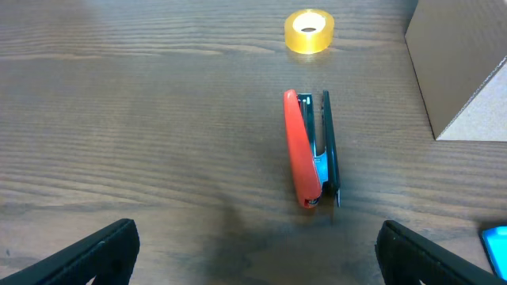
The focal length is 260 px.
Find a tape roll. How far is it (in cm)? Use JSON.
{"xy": [310, 22], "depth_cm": 27.6}
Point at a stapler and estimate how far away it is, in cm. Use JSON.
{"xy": [315, 174], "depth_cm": 17.8}
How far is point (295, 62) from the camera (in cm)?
27.3
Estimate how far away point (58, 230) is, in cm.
20.5
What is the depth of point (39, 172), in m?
0.24
